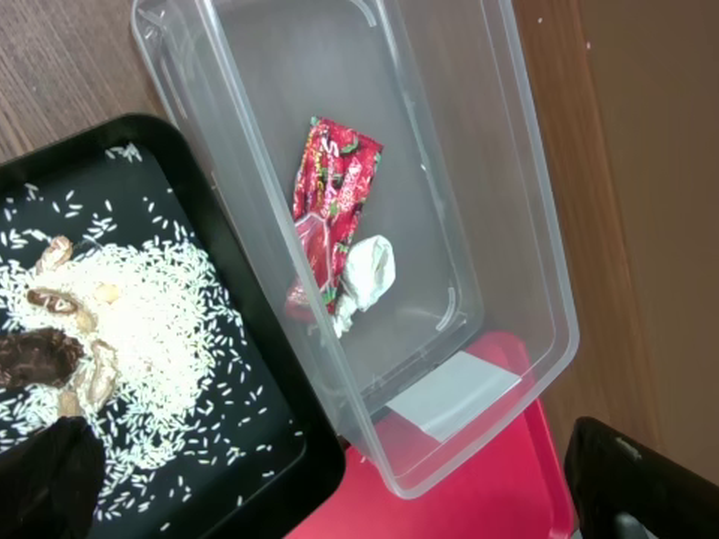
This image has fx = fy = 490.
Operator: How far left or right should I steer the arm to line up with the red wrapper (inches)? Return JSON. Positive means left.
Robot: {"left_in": -0.2}
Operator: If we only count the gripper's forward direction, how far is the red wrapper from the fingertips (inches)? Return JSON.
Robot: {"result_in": 10.4}
